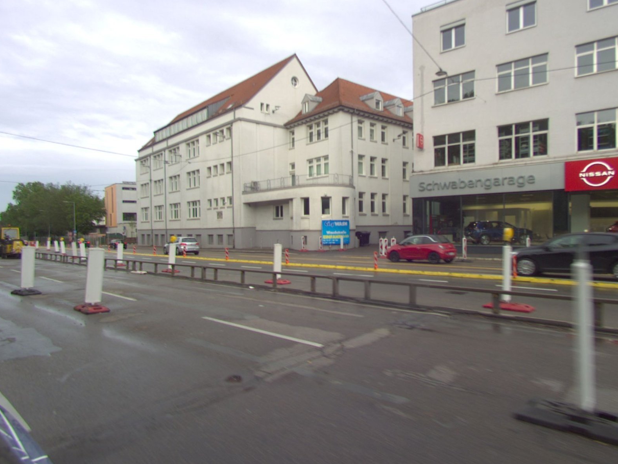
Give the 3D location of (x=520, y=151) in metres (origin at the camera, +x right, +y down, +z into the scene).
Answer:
(13.41, -4.95, 24.41)

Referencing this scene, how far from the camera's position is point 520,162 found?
23.9m

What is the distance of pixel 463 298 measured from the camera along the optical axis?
348 inches

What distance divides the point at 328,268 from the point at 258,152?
28861 mm

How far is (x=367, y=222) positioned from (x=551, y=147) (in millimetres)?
20019

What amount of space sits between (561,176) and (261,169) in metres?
28.9

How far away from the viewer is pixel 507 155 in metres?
25.5

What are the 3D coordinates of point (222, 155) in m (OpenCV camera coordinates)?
(-9.69, -8.38, 44.11)

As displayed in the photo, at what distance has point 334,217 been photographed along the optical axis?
3490cm

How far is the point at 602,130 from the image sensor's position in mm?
23232

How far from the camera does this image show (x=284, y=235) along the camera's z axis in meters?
39.4

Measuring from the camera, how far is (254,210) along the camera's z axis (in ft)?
139

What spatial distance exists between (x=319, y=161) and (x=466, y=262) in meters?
24.4

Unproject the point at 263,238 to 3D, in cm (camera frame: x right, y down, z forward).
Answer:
(-483, 63, 4175)

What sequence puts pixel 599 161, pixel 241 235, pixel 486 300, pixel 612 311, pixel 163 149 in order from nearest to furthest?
pixel 612 311
pixel 486 300
pixel 599 161
pixel 241 235
pixel 163 149

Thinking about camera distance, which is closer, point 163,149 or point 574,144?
point 574,144

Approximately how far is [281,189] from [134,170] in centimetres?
3891

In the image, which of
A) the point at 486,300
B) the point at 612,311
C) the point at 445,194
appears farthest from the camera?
the point at 445,194

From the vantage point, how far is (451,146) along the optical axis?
106 ft

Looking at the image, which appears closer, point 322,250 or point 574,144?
point 574,144

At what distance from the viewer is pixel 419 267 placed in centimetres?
1593

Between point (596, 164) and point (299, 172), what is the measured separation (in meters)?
28.3
